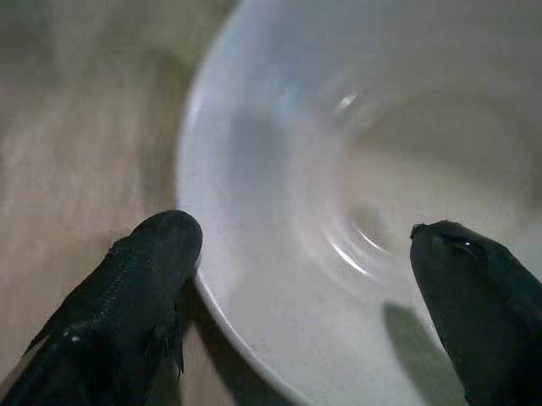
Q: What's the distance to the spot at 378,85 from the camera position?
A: The depth of the spot at 378,85 is 5.4 in.
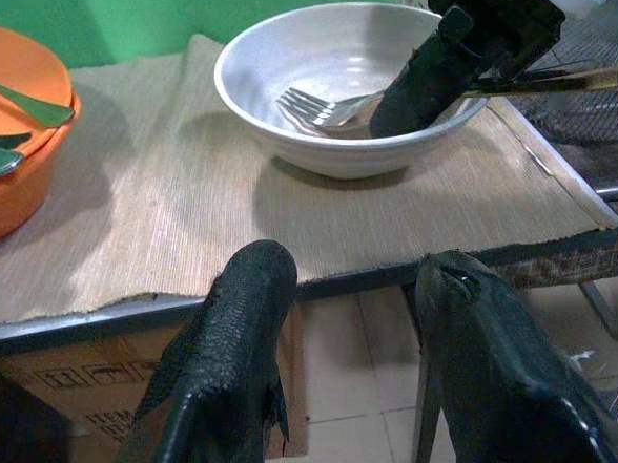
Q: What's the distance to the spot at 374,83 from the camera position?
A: The depth of the spot at 374,83 is 11.5 in.
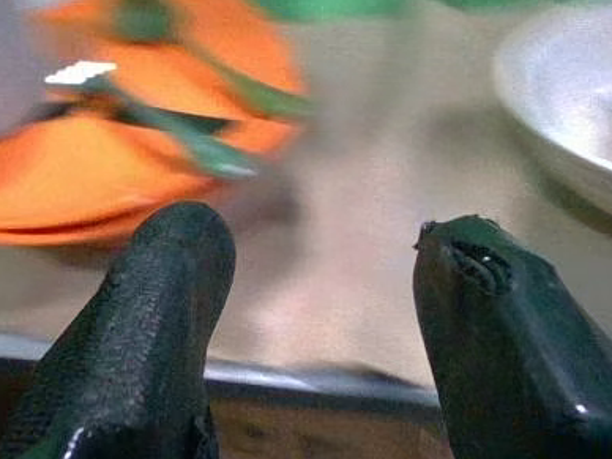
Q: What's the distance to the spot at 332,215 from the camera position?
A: The depth of the spot at 332,215 is 12.3 in.
